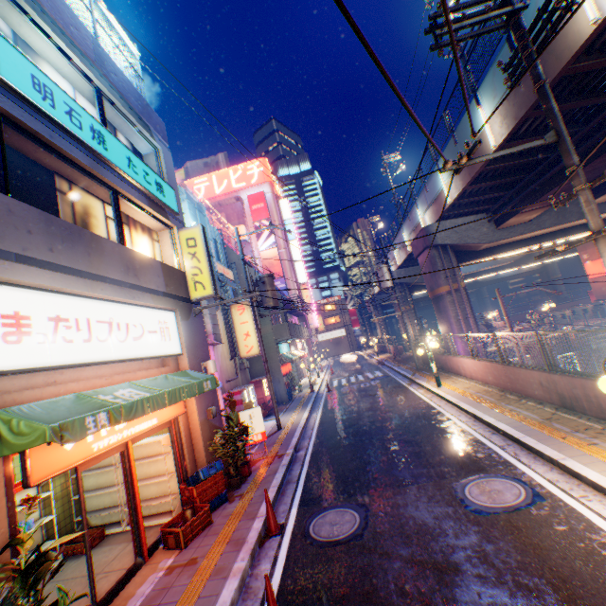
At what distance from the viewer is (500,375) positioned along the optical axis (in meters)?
11.7

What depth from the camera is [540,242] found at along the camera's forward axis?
20406 millimetres

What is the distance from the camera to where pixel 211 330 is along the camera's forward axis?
14.6 m

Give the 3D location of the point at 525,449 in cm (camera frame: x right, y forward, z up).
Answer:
(533, 727, -351)

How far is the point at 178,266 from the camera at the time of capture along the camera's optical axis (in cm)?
1013

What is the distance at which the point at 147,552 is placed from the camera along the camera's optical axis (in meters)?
6.12

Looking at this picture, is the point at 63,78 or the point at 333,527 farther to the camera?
the point at 63,78

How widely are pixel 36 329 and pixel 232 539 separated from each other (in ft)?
17.6

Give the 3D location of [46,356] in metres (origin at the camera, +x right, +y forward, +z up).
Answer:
(-4.07, 4.81, -0.85)

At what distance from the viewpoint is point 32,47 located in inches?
269

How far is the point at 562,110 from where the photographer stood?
34.6 feet

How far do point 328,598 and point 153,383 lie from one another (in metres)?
5.15

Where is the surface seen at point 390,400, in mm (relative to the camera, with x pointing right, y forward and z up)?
(4431, 15328, -4910)

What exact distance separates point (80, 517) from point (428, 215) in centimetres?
2259

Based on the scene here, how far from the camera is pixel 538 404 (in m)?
9.34

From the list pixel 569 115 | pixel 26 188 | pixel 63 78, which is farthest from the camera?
pixel 569 115

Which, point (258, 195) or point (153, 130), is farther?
point (258, 195)

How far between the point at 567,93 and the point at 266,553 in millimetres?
15978

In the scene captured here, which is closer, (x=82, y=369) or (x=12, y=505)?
(x=12, y=505)

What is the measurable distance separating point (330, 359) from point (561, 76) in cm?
5245

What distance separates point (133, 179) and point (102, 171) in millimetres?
1133

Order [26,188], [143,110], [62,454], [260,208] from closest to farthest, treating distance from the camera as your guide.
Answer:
[62,454] → [26,188] → [143,110] → [260,208]

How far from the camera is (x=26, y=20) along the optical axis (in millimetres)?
6375
